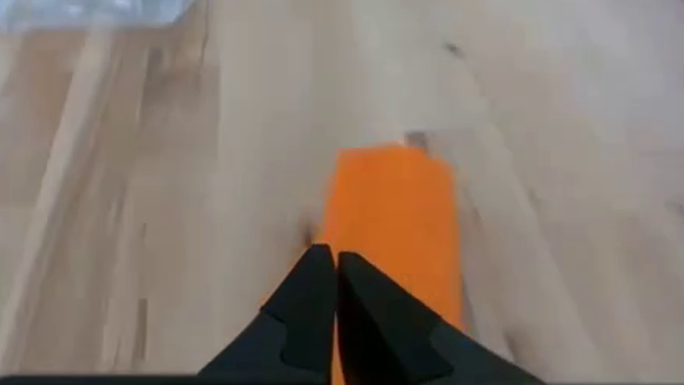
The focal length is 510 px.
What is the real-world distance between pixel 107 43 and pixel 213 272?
17.8 cm

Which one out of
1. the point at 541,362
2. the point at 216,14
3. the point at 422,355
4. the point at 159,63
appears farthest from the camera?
the point at 216,14

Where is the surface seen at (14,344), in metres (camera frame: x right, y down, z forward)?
(-0.129, 0.060, 0.188)

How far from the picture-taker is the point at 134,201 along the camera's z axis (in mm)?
228

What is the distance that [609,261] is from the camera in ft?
0.691

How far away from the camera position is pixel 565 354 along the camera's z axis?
7.44 inches

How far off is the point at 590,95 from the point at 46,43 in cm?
31.2

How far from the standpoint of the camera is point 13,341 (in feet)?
0.619

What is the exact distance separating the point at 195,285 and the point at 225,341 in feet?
0.091

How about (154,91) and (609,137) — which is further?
(154,91)

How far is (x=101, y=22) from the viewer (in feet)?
1.011

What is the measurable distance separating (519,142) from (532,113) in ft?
0.068

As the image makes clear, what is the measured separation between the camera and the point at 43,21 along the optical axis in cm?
31.2

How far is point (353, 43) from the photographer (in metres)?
0.292

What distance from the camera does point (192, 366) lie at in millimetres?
185

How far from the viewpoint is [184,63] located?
0.285m

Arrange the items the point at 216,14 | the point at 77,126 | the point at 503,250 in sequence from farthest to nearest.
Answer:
the point at 216,14 > the point at 77,126 > the point at 503,250

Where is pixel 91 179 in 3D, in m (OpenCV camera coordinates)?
(-0.121, -0.006, 0.235)

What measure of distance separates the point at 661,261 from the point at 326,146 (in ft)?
0.474

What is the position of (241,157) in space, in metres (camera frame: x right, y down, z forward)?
(-0.049, -0.017, 0.243)

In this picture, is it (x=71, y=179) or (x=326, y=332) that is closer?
(x=326, y=332)

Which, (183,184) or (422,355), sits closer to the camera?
(422,355)

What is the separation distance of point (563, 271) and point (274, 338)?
171mm
